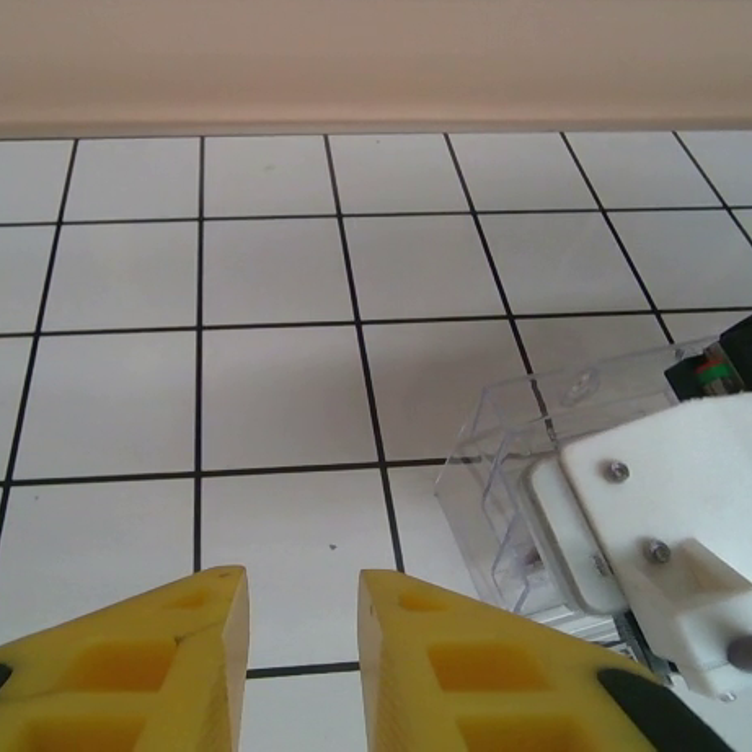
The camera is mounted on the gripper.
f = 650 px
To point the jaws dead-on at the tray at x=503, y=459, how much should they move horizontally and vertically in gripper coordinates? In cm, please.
Shift 11.2cm right and 13.2cm down.
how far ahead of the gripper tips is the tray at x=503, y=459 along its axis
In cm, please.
Approximately 22.7cm.
